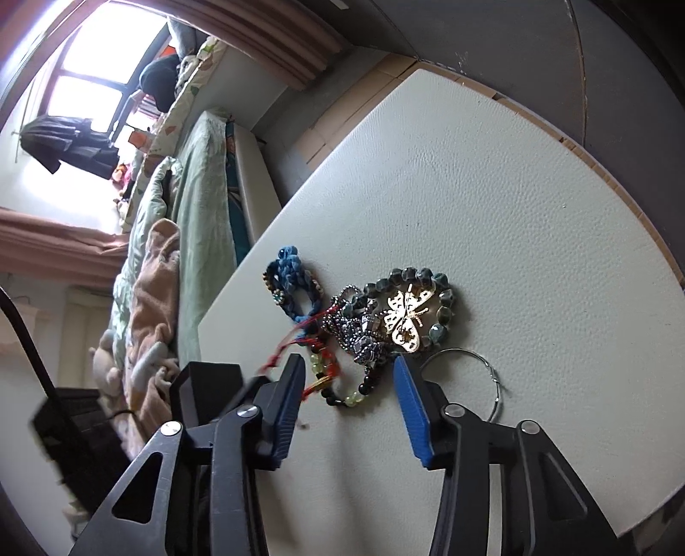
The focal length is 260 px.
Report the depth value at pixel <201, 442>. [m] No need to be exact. 0.06 meters
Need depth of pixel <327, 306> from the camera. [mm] 194 millimeters
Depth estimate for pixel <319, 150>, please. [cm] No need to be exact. 100 centimeters
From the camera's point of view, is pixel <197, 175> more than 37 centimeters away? yes
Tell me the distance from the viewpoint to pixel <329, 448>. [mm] 170 millimeters
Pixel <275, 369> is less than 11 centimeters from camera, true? no
